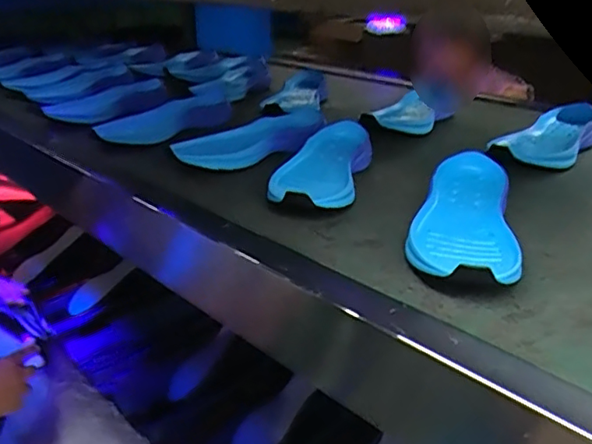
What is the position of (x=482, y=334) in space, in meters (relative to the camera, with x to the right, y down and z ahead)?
(0.138, 0.084, 0.423)

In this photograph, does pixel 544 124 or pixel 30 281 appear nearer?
pixel 544 124

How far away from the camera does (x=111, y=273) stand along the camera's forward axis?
1327 mm

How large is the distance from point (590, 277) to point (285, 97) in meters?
0.685

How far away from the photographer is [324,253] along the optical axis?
0.547 metres

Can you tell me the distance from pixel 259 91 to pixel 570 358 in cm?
93.3

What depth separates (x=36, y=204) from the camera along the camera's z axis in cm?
159.5

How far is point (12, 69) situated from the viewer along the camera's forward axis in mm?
1379

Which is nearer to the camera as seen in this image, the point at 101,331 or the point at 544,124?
the point at 544,124

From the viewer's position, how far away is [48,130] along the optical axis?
3.043 ft

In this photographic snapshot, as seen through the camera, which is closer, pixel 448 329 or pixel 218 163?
pixel 448 329

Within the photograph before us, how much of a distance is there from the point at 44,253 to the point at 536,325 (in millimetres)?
1257

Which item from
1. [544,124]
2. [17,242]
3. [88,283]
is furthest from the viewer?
[17,242]

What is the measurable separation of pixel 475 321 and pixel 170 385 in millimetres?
720

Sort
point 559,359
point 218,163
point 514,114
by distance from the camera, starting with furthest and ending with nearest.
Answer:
point 514,114
point 218,163
point 559,359

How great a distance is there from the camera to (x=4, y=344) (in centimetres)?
90.5

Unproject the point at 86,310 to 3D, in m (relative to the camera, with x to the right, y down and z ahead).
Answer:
(-0.471, 0.198, 1.255)

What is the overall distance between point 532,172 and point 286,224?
349mm

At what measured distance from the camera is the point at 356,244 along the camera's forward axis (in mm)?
554

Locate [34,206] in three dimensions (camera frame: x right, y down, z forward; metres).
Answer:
(-0.749, -0.046, 1.601)

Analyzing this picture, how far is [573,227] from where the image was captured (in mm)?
603

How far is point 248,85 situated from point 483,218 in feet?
2.361

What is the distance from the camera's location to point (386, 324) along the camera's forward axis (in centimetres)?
42.9
